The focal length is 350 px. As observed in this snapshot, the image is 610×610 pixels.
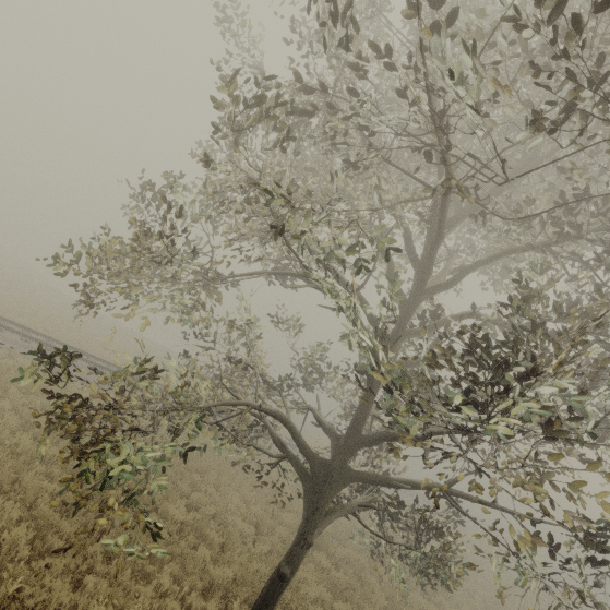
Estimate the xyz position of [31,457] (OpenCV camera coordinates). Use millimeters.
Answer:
(-6824, 3778, 8694)

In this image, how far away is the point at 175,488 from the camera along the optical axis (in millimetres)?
11426

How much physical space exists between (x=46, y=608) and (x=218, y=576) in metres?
3.81

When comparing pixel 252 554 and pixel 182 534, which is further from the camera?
pixel 252 554

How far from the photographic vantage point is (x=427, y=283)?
362 inches

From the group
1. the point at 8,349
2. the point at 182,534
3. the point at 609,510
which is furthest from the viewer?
the point at 8,349

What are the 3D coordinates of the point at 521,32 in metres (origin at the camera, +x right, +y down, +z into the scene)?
(1.89, -2.39, 3.00)

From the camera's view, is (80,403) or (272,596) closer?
(80,403)

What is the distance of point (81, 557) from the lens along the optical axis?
690 cm

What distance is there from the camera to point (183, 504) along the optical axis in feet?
33.5

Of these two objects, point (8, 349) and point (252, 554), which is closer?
point (252, 554)

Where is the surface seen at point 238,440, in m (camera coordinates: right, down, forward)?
(-1.52, 3.05, 8.04)

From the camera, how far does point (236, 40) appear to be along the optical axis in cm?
826

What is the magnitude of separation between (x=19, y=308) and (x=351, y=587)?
971 inches

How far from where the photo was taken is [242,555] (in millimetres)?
9389

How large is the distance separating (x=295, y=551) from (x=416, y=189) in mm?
9340

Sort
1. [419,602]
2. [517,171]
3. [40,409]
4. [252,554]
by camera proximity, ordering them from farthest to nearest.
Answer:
[419,602] > [40,409] > [252,554] > [517,171]

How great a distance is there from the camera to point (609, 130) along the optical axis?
7.71 meters

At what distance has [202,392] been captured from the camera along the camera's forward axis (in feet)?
26.1

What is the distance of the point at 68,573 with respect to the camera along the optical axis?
643 centimetres

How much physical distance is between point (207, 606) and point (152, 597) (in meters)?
1.13
